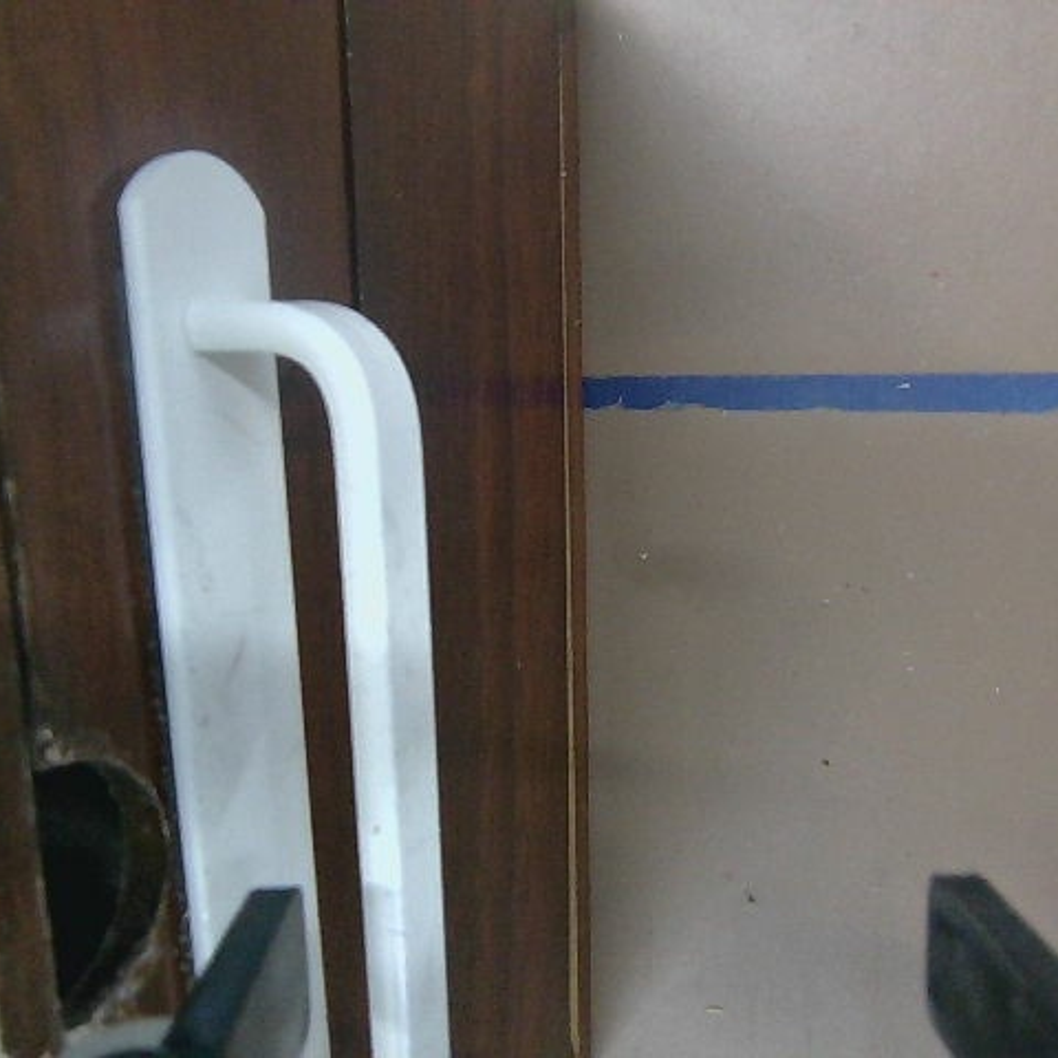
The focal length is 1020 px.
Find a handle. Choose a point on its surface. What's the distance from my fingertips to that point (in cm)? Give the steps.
Where the fingertips would meet: at (611, 905), depth ≈ 16.0 cm
Handle: at (208, 325), depth ≈ 14.6 cm
Forward = object depth − fingertip depth = 14.6 − 16.0 = -1.4 cm
Right of the fingertips ≈ -5.9 cm
Down from the fingertips ≈ -8.8 cm
Distance = √(forward² + right² + down²) = √((-1.4)² + (-5.9)² + (-8.8)²) = 10.7 cm
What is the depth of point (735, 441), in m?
0.28
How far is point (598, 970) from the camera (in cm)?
33.3
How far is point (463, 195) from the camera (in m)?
0.23
